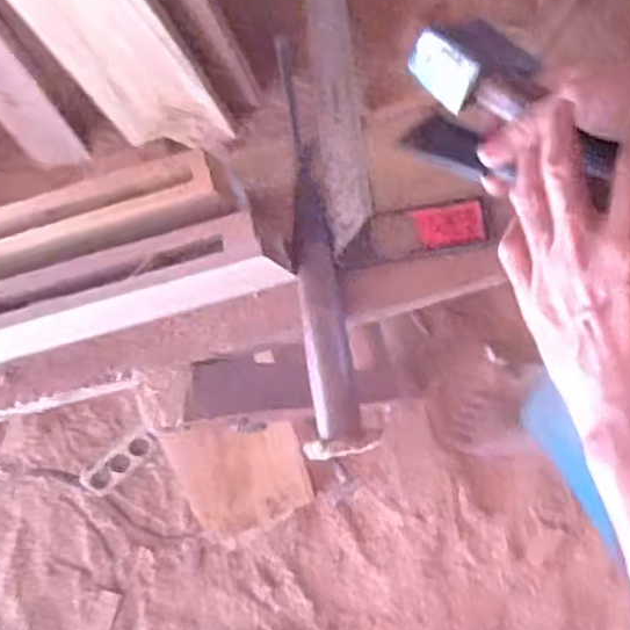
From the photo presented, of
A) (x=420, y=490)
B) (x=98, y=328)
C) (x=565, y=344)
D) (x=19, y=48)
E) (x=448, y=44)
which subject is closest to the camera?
(x=565, y=344)

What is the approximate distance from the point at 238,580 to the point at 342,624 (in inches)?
7.71

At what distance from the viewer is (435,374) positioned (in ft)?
4.144

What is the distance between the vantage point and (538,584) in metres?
1.213

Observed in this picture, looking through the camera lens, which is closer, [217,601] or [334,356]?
[334,356]

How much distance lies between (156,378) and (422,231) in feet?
0.811

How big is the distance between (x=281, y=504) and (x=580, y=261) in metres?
0.994

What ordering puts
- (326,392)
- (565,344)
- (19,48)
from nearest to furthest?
(565,344) < (326,392) < (19,48)

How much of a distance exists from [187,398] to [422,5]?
98.3cm

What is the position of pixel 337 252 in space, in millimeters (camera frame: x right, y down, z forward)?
(18, -50, 567)

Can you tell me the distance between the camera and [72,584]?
1.330 meters

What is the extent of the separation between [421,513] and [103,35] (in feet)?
3.065

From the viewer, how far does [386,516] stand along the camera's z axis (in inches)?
50.22

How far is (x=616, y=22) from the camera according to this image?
4.149 feet

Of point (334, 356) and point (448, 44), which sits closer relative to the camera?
point (448, 44)

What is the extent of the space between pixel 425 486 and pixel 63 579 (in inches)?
25.46

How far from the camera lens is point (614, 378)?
338mm

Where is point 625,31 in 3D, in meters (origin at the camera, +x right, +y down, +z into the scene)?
(0.592, -0.539, 1.274)

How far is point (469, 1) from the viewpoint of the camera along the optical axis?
4.203ft

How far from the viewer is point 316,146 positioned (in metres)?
0.592

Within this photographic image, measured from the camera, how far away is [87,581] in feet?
4.373

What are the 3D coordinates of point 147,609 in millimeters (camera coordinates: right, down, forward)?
(-284, 506, 1324)

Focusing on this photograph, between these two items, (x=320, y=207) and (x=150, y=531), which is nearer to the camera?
(x=320, y=207)
